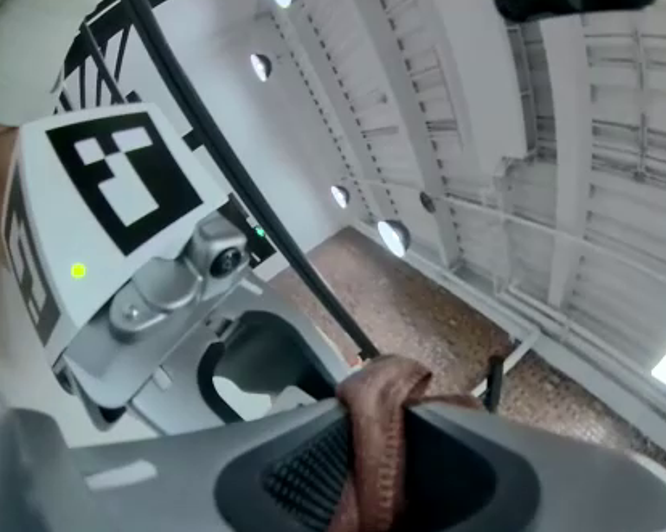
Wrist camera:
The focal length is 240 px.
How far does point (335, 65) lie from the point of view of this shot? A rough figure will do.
356 cm
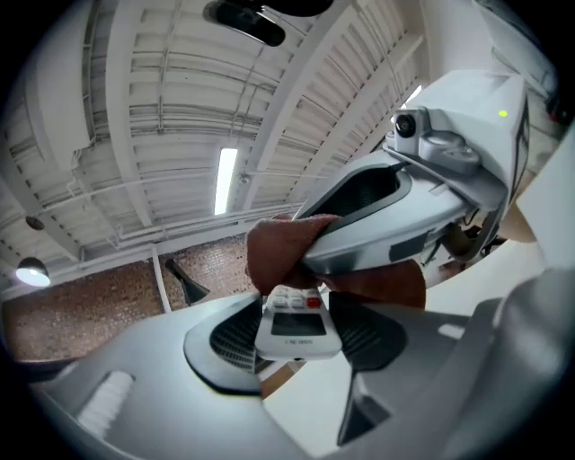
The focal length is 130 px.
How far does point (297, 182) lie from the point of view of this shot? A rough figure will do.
359 cm
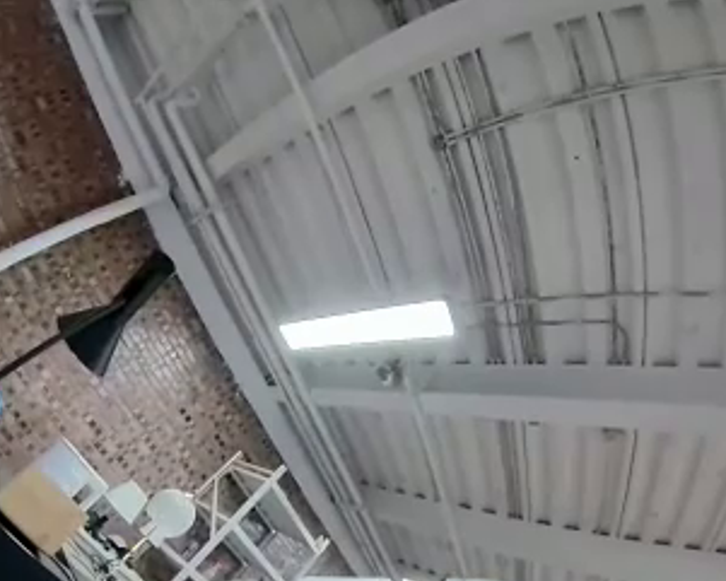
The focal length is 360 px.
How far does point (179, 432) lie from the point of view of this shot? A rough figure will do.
241 cm
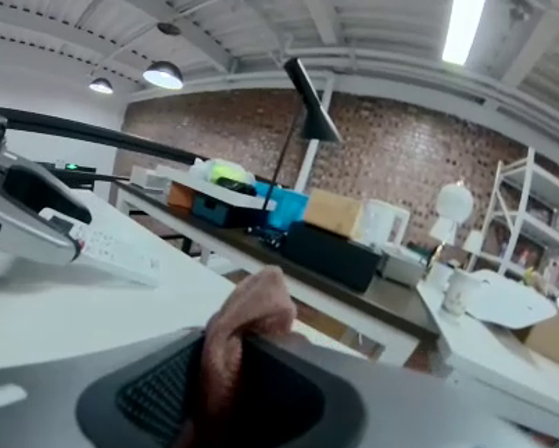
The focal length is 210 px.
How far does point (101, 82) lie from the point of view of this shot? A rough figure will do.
289 cm
